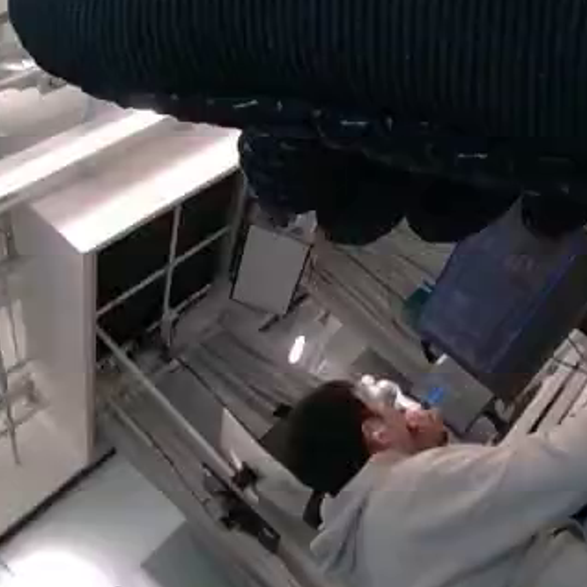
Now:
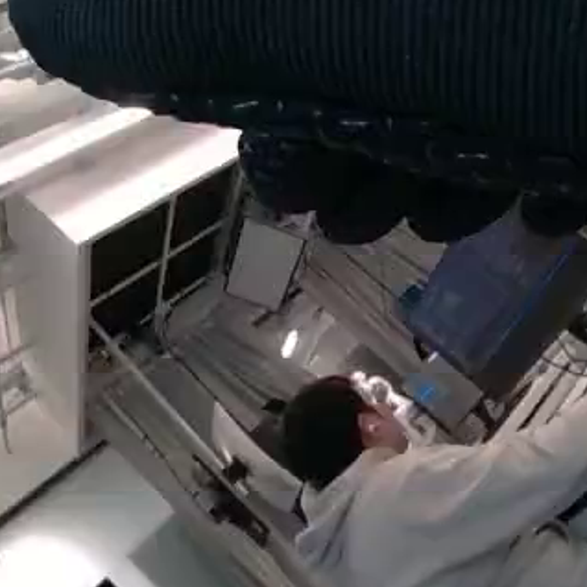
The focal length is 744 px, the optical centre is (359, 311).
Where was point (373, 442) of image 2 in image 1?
[380, 447]
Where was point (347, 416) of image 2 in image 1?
[358, 420]
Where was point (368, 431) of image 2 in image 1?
[372, 437]
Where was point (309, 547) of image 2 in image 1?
[322, 552]
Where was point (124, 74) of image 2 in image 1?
on the gripper
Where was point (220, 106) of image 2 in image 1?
on the gripper
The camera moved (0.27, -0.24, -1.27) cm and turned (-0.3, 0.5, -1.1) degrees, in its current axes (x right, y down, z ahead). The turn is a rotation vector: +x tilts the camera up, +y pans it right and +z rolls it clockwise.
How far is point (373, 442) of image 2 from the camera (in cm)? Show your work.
In image 1: (380, 447)
Lens distortion: small
Corrected for the turn = (380, 447) rotated by (0.3, -0.5, 1.1) degrees = (371, 443)
Shift in x = 371 - 373 = -2 px, too small to triangulate
Depth ~ 124.2 cm
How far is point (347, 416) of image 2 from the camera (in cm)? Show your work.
In image 1: (358, 420)
Lens distortion: small
Corrected for the turn = (358, 420) rotated by (0.3, -0.5, 1.1) degrees = (349, 416)
Shift in x = 349 - 347 = 2 px, too small to triangulate
Depth ~ 126.7 cm
